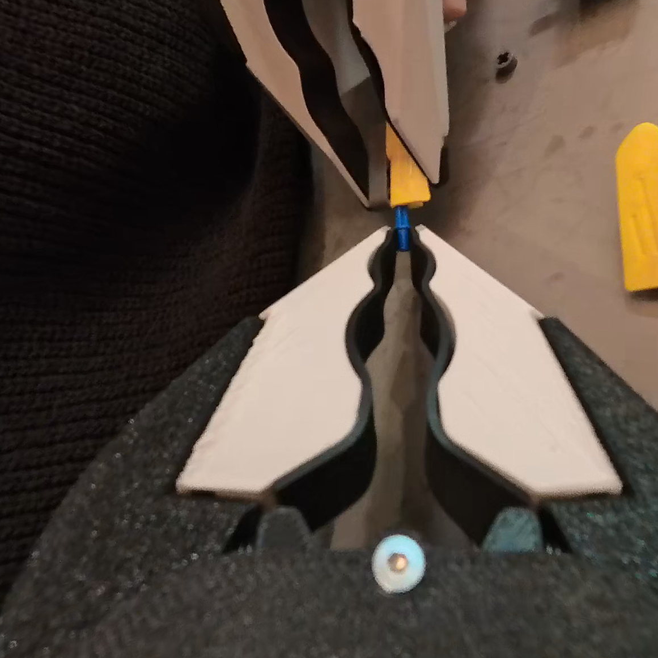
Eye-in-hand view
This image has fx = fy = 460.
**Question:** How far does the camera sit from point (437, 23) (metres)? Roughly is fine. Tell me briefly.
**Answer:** Maybe 0.11 m.

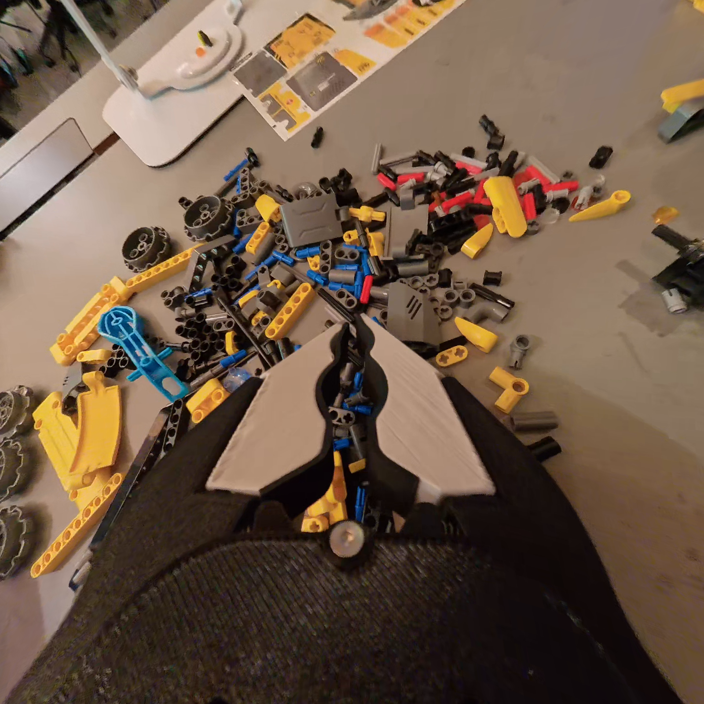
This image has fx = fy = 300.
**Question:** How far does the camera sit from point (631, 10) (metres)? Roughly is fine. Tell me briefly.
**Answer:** Maybe 0.18 m.

